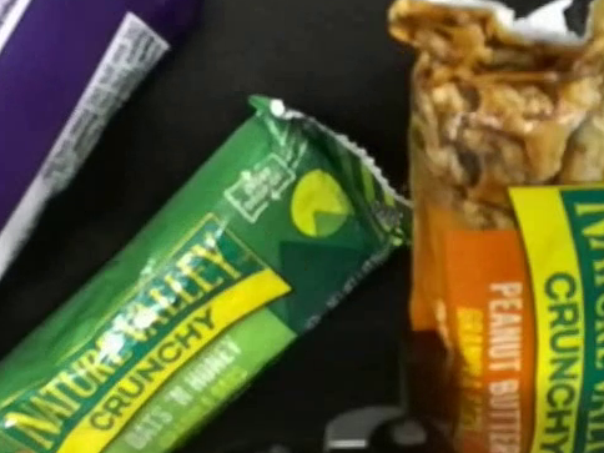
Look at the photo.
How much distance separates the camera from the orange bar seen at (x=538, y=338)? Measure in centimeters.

14.4 cm

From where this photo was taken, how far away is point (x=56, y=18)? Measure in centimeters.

16.6 cm

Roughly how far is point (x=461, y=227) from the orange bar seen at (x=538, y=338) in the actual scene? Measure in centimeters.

2.2 cm

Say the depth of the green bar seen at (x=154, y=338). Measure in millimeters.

194 mm

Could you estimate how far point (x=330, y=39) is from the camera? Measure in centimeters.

20.7 cm

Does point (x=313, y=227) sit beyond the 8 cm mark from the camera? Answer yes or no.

yes

